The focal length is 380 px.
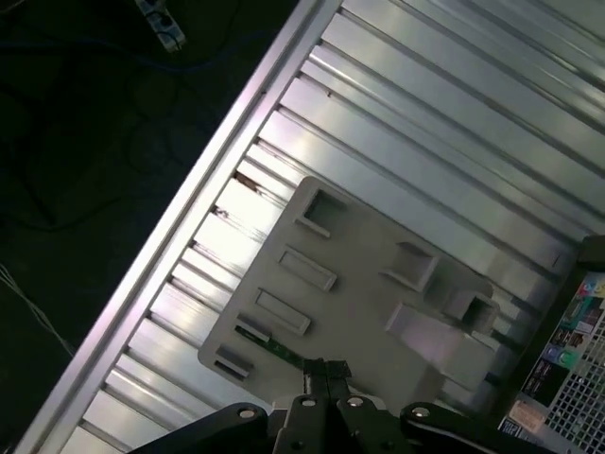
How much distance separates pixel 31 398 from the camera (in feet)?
3.766

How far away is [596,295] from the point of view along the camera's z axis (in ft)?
1.083

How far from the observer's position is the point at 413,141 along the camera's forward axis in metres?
0.374

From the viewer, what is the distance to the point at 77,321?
3.802 feet

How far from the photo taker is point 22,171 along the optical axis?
116.5 centimetres

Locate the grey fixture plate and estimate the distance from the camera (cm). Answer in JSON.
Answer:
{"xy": [364, 297], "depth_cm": 35.8}

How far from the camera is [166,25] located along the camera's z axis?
118.4 cm

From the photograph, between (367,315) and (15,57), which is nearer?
(367,315)

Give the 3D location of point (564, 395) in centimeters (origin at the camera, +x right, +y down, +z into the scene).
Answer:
(21.7, 13.4, 30.4)

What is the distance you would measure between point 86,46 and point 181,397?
4.129 ft

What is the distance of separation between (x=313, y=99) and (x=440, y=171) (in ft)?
0.477

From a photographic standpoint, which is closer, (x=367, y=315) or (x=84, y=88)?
(x=367, y=315)

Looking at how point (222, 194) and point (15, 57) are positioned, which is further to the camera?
point (15, 57)

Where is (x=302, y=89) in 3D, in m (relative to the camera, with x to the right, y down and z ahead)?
(0.001, -0.143, 0.373)

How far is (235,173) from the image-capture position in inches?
14.59

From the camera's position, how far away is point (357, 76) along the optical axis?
0.376 m

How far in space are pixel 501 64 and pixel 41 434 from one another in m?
0.578

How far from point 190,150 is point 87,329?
0.644 m
